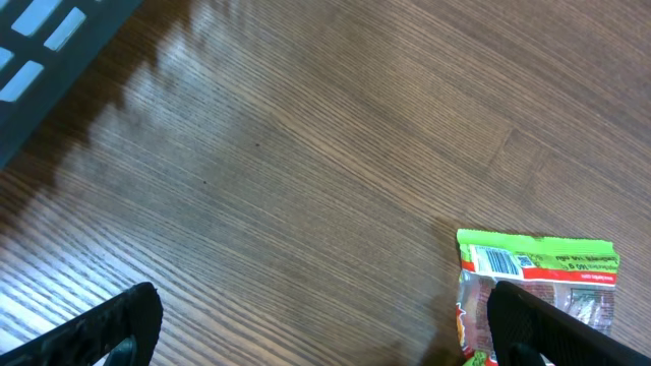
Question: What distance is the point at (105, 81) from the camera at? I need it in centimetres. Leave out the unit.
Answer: 23.2

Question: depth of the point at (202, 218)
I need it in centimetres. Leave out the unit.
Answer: 23.8

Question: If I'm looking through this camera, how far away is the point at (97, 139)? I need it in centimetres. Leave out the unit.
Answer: 23.2

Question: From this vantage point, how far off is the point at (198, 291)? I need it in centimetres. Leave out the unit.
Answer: 23.7

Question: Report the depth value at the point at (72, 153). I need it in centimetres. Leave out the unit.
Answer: 23.0

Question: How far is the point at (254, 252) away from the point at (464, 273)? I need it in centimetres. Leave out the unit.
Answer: 16.2

